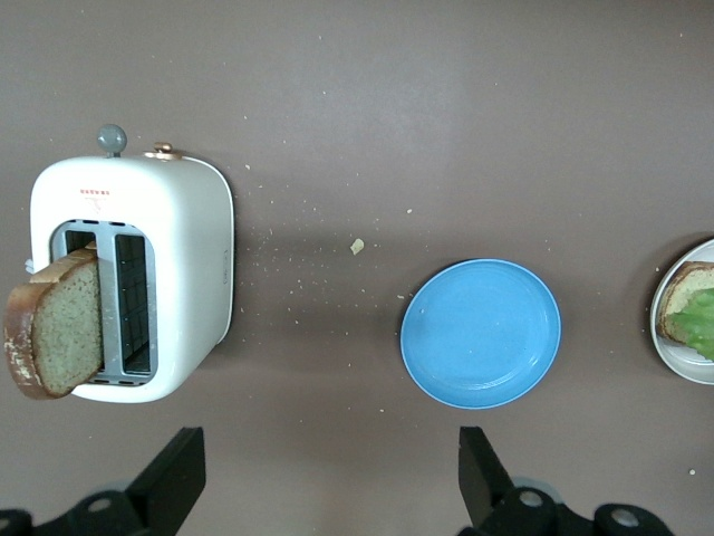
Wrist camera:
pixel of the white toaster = (x=169, y=268)
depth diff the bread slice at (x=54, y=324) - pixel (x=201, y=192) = -88 millimeters
